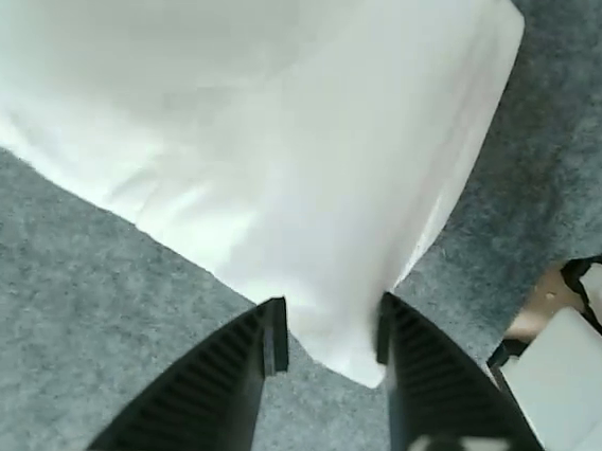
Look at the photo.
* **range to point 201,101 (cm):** 17.5
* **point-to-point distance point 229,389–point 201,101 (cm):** 11.3
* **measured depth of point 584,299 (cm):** 21.2
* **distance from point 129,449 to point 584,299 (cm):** 20.4
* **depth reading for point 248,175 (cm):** 18.5
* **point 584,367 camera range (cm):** 18.5
